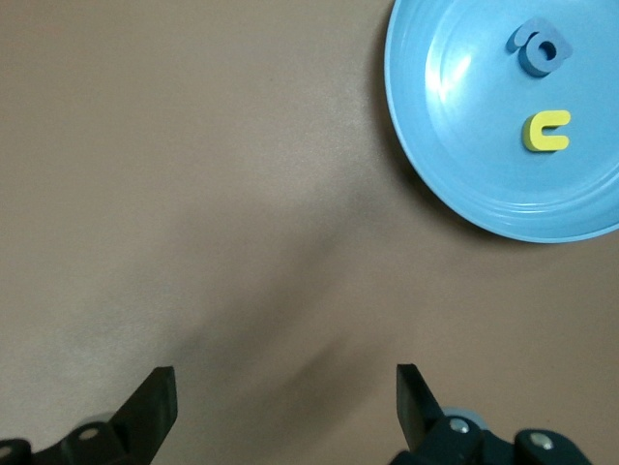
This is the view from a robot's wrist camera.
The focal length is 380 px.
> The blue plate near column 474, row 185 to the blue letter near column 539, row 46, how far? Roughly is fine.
4 inches
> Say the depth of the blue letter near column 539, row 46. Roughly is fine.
9 inches
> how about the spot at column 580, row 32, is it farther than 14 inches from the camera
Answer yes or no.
no
